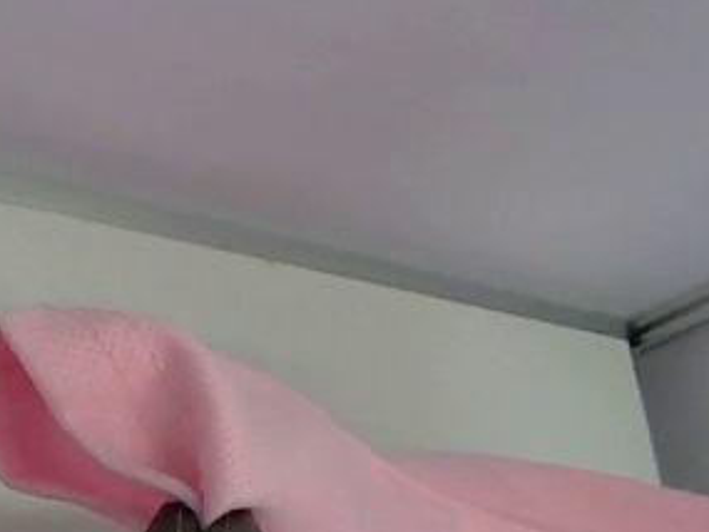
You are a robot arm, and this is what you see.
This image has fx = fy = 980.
Range to point (x=558, y=453)? Give it in cm. No need to be exact. Format: JSON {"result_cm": 84}
Say whether point (x=662, y=297) sits closer to the lens than point (x=381, y=16) does. Format: JSON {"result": false}
i need the depth for point (x=481, y=304)
Give it in cm. No need to be exact. Format: JSON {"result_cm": 88}
whats closer to the camera point (x=299, y=90) or point (x=444, y=175)
Format: JSON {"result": "point (x=299, y=90)"}
What's the depth to point (x=36, y=38)? Give it in cm. No need to be exact. Format: JSON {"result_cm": 55}
